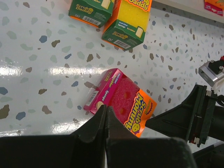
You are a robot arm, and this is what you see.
<question>camera distance: the pack @ (x=120, y=99) less than point (x=175, y=22)?</question>
<answer>Yes</answer>
<question>camera distance: point (x=86, y=106) less than point (x=192, y=59)?</question>
<answer>Yes</answer>
<question>camera distance: point (x=45, y=102) less than point (x=189, y=77)?</question>
<answer>Yes</answer>
<question>camera distance: point (x=106, y=34) less than point (x=9, y=88)?</question>
<answer>No</answer>
<question>Determine the distance from point (x=175, y=22) to the pack @ (x=120, y=99). Use centimeters. Answer in a sentence.</question>
<answer>The distance of point (x=175, y=22) from the pack @ (x=120, y=99) is about 32.6 cm.</answer>
<question>How much distance lies between point (x=45, y=102) and point (x=86, y=106), point to point in centimeters? Answer in a sentence.</question>
<answer>A straight line from point (x=45, y=102) to point (x=86, y=106) would be 7.5 cm long.</answer>
<question>what is distance between point (x=9, y=88) and point (x=192, y=59)
Use centimeters. Answer in a sentence.</question>
<answer>The 3D distance between point (x=9, y=88) and point (x=192, y=59) comes to 50.8 cm.</answer>
